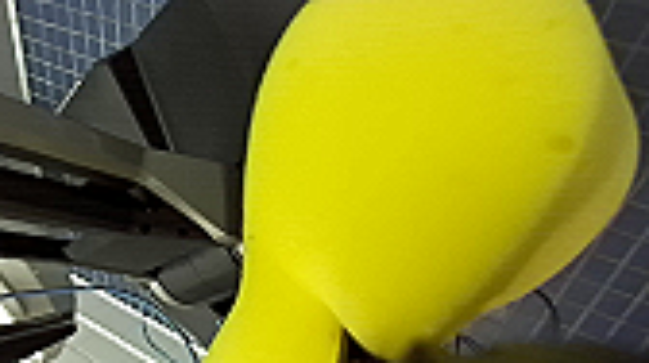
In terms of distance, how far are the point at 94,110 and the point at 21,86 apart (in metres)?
0.72

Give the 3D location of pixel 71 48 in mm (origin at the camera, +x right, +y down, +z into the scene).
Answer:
(-630, -352, 865)

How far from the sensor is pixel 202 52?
432 mm

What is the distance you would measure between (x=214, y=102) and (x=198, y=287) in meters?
0.23

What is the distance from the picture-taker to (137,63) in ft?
1.65

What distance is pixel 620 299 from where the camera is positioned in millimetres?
597

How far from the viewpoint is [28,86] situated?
98.0cm

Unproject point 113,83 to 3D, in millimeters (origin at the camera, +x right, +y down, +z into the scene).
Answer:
(-283, -143, 472)

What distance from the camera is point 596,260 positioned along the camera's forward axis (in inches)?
23.18

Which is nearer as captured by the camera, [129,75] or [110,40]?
[129,75]

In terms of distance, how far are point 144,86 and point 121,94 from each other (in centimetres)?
3.8

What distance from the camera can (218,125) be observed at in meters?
0.44

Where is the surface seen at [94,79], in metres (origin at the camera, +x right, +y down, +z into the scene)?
(-0.319, -0.153, 0.485)

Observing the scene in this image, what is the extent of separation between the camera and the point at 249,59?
1.197 feet

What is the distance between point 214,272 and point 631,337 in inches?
29.77

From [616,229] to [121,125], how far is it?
0.81m

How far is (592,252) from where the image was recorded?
1.923 ft

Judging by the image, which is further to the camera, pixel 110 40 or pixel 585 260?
pixel 110 40

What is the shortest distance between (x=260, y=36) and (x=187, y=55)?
0.15 meters

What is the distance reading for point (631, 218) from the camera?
55.0 cm
